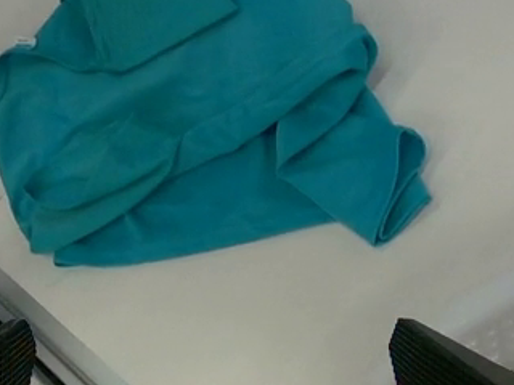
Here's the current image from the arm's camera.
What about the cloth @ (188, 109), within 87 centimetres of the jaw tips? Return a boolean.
true
